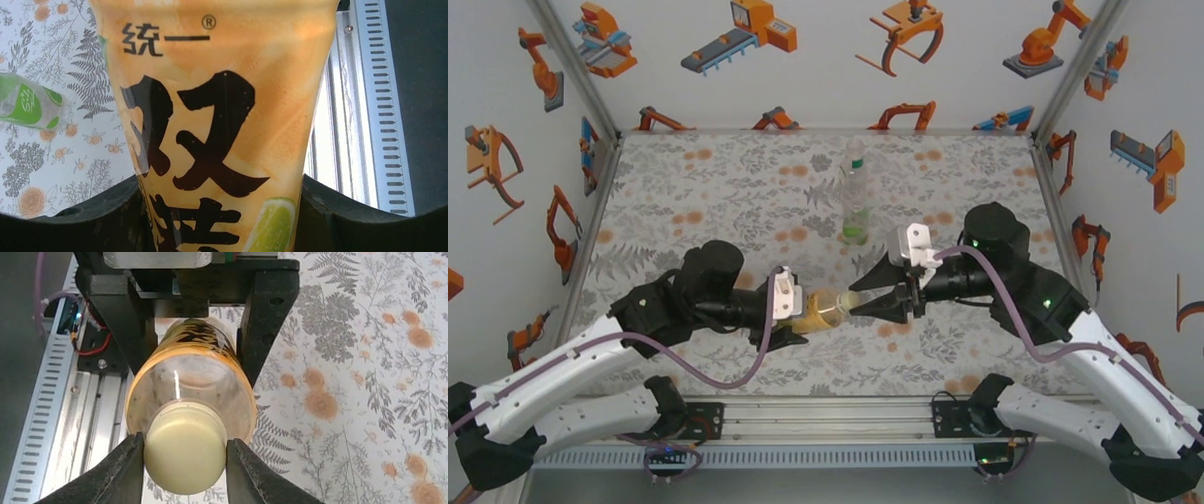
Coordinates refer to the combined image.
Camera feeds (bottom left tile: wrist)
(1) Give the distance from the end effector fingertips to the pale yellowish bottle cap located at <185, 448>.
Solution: The pale yellowish bottle cap located at <185, 448> is 7 millimeters away.
